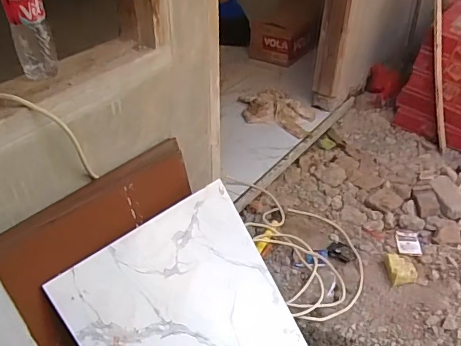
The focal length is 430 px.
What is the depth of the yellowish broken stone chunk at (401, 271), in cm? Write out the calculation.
Edges: (386, 270), (416, 270)
Real size ~ 9.0 cm
Size in the image = 416 - 386 = 30 px
Depth = focal length * real size / size in the image = 430 * 9.0 / 30 = 129.0 cm
